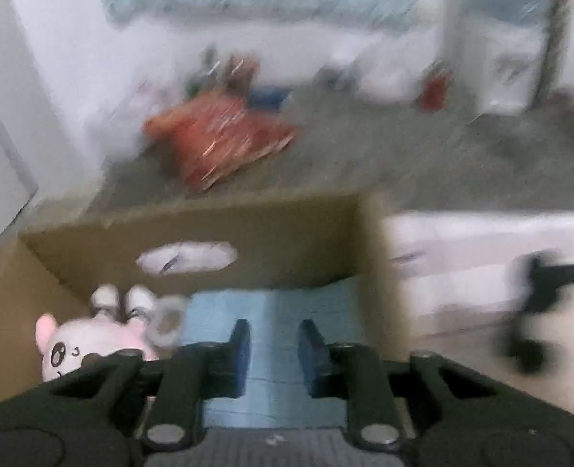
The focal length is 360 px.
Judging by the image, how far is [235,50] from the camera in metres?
1.35

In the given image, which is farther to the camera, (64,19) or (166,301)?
(64,19)

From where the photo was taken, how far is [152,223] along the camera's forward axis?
25.5 centimetres

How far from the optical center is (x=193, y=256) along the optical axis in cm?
27.6

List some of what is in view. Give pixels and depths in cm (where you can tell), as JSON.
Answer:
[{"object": "folded blue towel", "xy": [270, 315], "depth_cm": 28.6}, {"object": "cardboard box", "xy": [377, 281]}, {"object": "pale bedding", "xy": [489, 252], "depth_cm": 31.7}]

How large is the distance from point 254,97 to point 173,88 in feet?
1.03

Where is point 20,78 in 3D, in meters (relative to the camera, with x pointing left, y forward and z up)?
(0.774, 0.789, 0.462)

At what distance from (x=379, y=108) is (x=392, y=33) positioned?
35.6 centimetres

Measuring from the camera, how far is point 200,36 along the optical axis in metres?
1.29

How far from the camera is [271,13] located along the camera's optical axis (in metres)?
1.24

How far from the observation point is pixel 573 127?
120.5cm

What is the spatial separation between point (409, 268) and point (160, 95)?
3.832ft

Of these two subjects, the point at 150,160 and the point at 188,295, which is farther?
the point at 150,160

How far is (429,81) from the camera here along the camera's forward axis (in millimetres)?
1212

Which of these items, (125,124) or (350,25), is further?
(350,25)

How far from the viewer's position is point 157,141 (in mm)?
1166

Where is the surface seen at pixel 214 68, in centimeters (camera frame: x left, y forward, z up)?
(28.4, 133.5, 65.6)

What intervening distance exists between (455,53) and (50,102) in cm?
154.7
